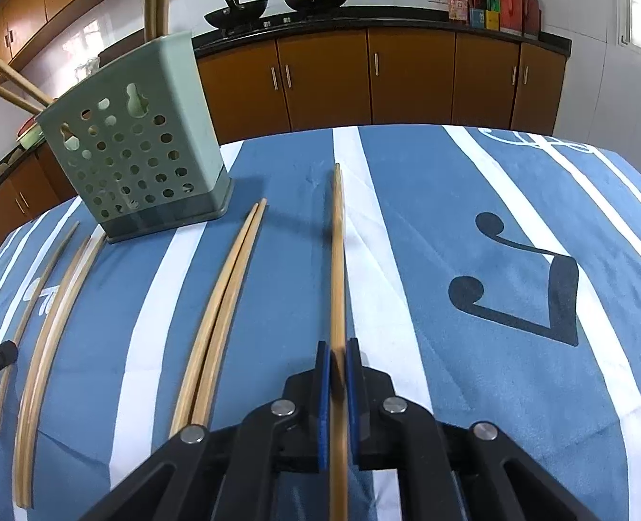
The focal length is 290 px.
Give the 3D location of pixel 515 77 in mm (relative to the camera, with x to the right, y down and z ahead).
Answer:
(971, -968, 1034)

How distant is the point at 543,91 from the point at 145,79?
181.7 cm

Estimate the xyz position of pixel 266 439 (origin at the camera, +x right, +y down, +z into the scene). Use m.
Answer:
(-0.014, 0.045, 0.063)

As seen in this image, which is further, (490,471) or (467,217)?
(467,217)

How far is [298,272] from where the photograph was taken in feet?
0.548

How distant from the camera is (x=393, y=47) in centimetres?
99.4

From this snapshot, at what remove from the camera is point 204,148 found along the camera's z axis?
0.191m

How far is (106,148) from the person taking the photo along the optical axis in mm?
159

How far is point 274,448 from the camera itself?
0.062m

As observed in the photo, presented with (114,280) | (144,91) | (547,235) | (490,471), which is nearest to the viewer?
(490,471)

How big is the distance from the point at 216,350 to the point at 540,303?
175 mm

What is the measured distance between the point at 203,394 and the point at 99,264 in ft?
0.581

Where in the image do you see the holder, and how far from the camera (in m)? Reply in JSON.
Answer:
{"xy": [139, 145], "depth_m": 0.163}

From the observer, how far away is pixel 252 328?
0.474 ft

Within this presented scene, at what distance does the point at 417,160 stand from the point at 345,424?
225 millimetres

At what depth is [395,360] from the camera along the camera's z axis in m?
0.122

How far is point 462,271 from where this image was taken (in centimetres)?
15.3

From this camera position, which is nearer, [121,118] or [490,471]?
[490,471]
